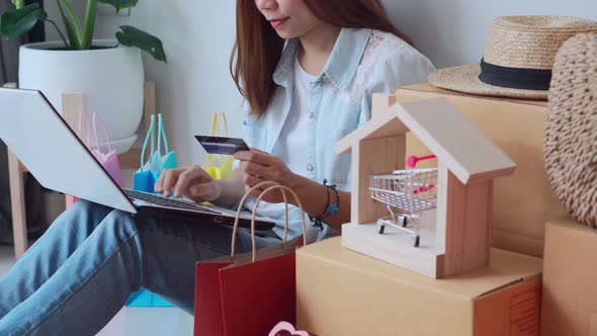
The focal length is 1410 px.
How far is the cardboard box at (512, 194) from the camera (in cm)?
208.0
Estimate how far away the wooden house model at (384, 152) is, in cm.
199.7
